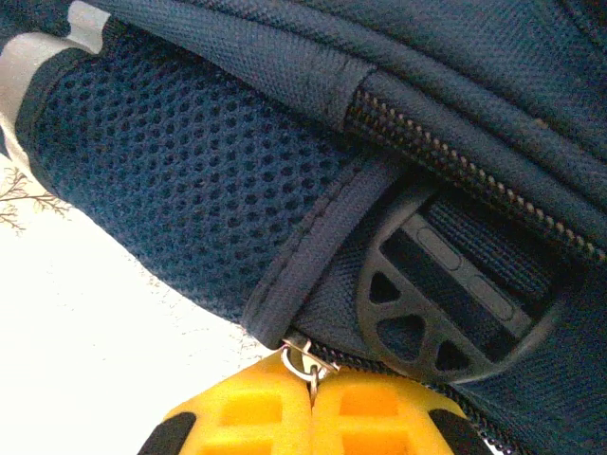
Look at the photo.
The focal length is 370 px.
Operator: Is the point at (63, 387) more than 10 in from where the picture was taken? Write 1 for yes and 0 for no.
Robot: 0
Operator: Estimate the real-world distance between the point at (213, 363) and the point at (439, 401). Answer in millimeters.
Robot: 86 mm
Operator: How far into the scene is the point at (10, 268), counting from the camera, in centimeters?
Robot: 13.8 cm
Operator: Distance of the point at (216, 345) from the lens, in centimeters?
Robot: 12.9 cm
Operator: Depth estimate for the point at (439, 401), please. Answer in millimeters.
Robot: 66 mm
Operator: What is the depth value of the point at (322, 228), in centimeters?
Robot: 6.2 cm
